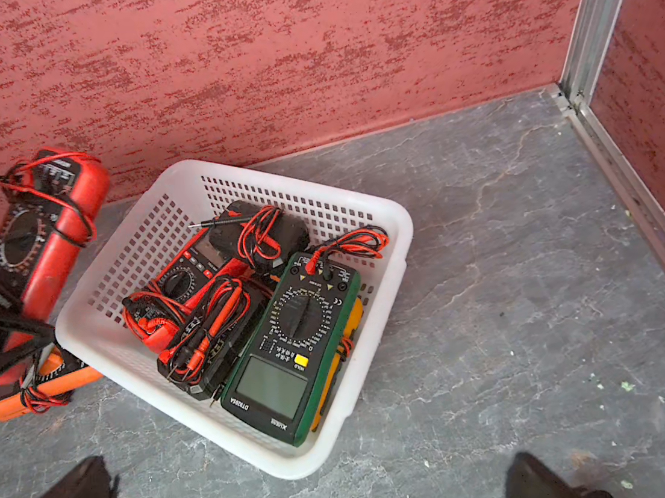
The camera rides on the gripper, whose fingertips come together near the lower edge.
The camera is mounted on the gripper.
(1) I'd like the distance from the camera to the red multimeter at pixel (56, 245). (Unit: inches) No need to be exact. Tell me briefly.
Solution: The depth is 13 inches.
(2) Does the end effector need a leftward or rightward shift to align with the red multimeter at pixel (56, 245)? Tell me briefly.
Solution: The red multimeter at pixel (56, 245)? left.
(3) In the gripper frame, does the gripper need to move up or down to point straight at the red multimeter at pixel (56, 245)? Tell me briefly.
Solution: Shift down.
